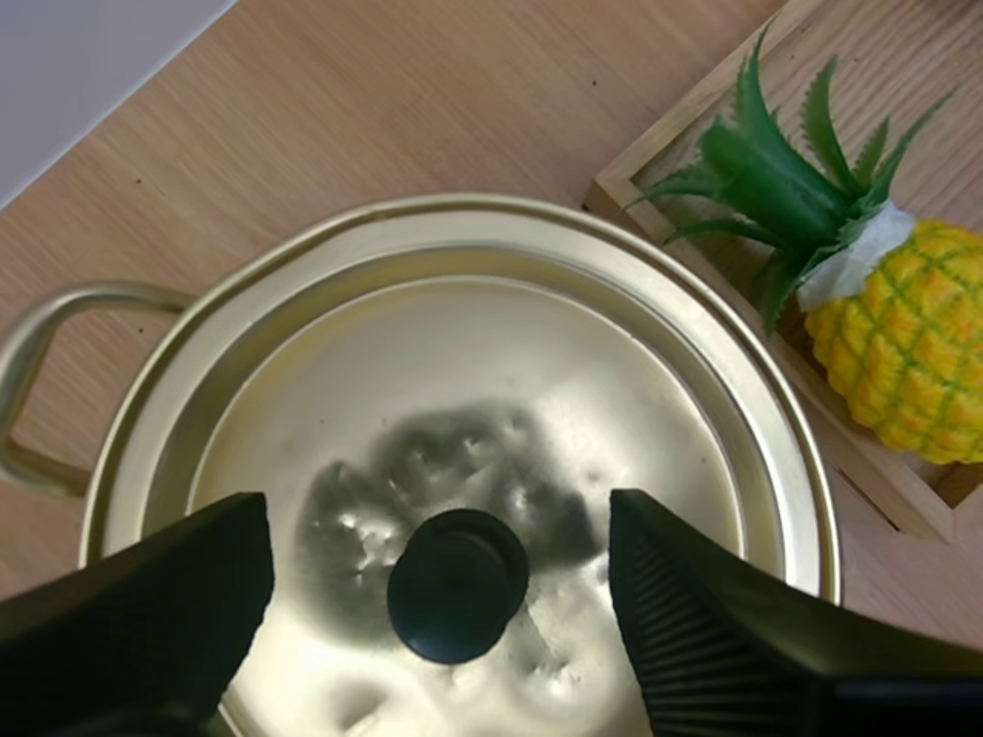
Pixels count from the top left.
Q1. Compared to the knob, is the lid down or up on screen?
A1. up

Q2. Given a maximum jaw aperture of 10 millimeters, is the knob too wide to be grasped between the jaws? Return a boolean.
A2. true

